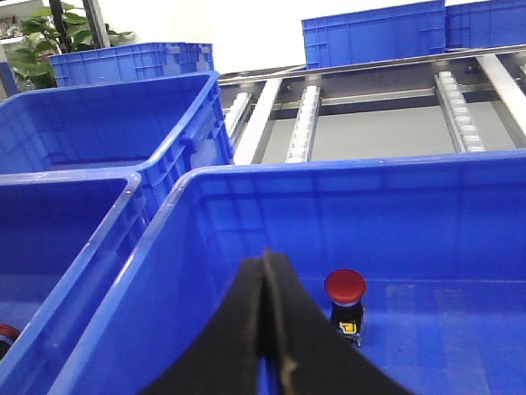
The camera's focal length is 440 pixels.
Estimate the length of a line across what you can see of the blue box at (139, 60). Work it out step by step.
Physical size ≈ 69.0 cm
Edges: (55, 70), (211, 53)
Size in the image = √((211 − 55)² + (70 − 53)²) = 157 px
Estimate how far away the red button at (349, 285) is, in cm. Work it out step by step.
Physical size ≈ 3.7 cm
Edges: (325, 285), (365, 285)
Size in the image = 365 − 325 = 40 px
Distance = focal length × physical size ÷ size in the image = 440 × 3.7 ÷ 40 = 40.7 cm
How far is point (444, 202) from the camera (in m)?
0.44
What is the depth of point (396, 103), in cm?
106.4
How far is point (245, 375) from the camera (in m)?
0.07
